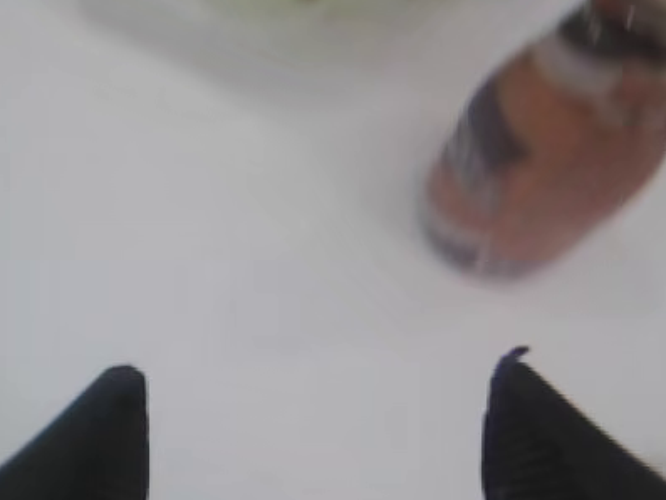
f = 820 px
jaw tips to the bottle seen at (577, 119) forward along the tool axis (mm) = 101
EE vertical move in image to aim at the bottle seen at (577, 119) = up
the bottle seen at (577, 119) offset from gripper (L/R) (mm) = right 67
